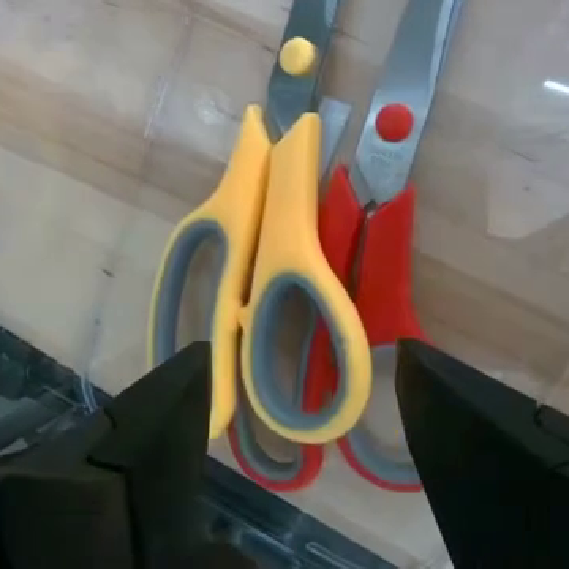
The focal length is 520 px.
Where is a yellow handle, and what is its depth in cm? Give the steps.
Pixel: (291, 261)
Opposite edges: (267, 183), (322, 442)
Apparent size = √((322 − 267)² + (442 − 183)²) = 265 px
Physical size ≈ 7.3 cm
Distance from the camera = focal length × physical size / apparent size = 520 × 7.3 / 265 = 14.3 cm
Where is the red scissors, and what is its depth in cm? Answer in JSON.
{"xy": [365, 214], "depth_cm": 14.5}
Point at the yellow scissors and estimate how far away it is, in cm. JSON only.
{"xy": [256, 214], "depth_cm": 14.9}
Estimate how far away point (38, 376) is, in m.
0.204
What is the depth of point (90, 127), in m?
0.182
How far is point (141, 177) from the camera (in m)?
0.179
